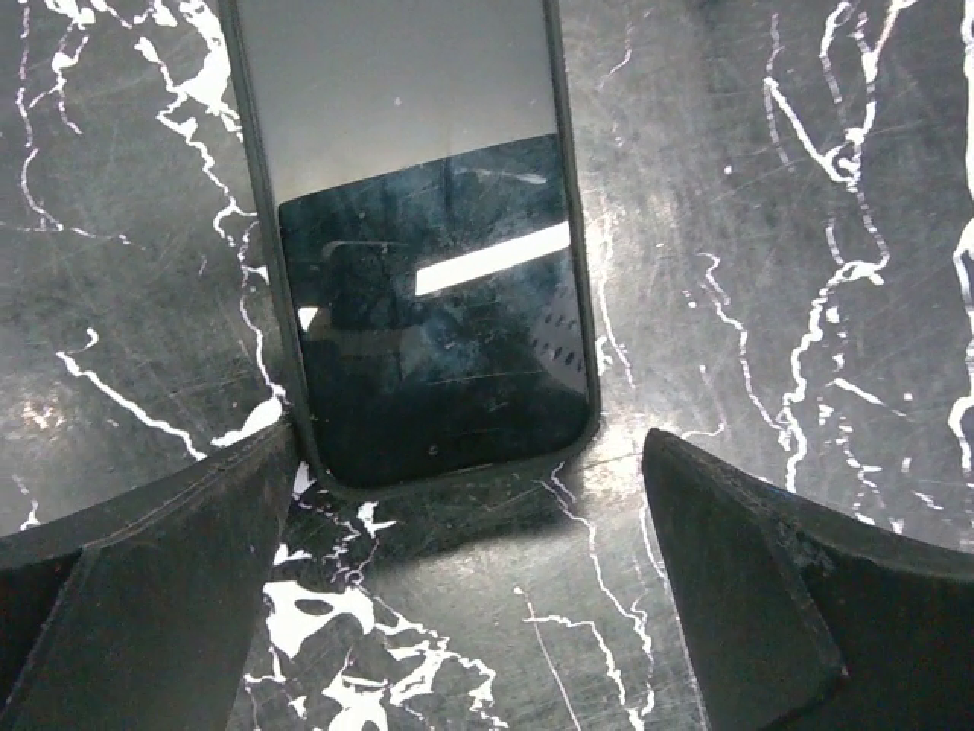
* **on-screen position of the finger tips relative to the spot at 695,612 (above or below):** above
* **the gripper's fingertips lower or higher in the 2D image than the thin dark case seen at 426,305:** lower
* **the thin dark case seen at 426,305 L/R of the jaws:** left
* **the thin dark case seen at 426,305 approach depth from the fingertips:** 2.8 cm
